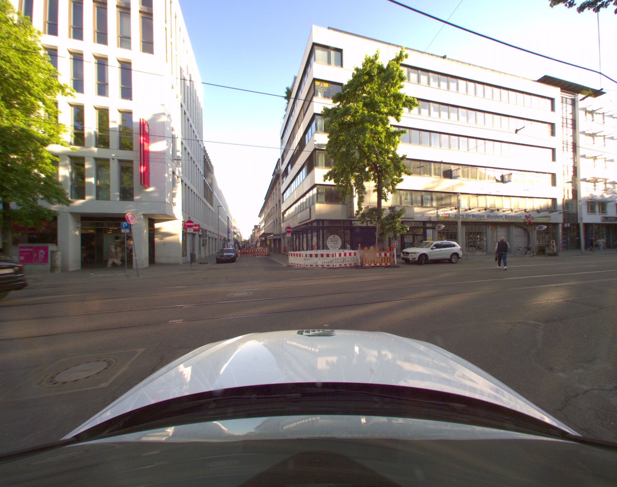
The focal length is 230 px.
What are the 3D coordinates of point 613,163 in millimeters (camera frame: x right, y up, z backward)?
(41889, 10782, -32139)

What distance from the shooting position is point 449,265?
15860 mm

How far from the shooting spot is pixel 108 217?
58.6 ft

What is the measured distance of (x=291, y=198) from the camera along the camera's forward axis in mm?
30123

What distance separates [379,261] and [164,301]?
12752mm

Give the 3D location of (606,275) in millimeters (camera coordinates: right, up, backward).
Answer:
(12387, -1365, -9735)

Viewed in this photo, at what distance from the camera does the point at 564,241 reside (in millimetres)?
31447

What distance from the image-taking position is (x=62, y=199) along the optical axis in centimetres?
1309

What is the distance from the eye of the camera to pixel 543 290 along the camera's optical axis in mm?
6942

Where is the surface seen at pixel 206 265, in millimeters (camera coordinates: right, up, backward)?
(-9221, -2018, -19925)

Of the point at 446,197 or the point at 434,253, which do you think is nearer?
the point at 434,253

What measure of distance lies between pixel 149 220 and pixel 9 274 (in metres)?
14.5

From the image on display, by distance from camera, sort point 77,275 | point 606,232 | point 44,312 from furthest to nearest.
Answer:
point 606,232 → point 77,275 → point 44,312

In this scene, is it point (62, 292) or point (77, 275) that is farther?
point (77, 275)

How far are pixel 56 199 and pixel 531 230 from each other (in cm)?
4367

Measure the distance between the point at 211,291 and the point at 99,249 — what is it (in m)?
17.1

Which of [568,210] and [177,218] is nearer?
[177,218]

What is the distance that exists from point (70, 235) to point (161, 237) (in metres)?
5.36

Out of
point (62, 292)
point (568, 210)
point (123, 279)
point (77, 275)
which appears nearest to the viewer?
point (62, 292)

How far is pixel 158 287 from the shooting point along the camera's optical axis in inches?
351

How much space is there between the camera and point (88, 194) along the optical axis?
15.2m

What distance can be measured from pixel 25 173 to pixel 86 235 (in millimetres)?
8168

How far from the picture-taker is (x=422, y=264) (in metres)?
16.9
